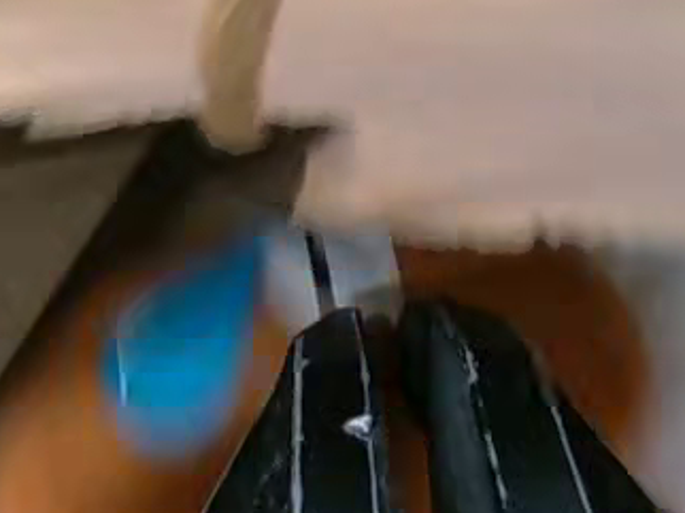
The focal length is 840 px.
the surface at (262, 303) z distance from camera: 11.2 cm
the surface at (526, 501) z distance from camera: 6.5 cm
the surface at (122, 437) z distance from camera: 10.7 cm
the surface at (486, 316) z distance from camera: 8.6 cm
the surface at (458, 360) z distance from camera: 7.9 cm
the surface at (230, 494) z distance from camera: 6.8 cm
